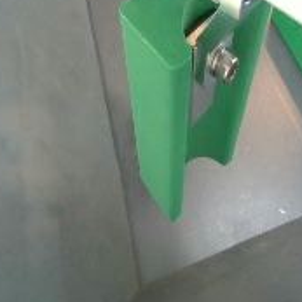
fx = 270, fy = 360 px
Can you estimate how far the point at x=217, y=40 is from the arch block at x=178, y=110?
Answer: roughly 2.6 cm
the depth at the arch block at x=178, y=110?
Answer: roughly 11.1 cm
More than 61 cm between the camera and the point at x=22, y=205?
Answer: no
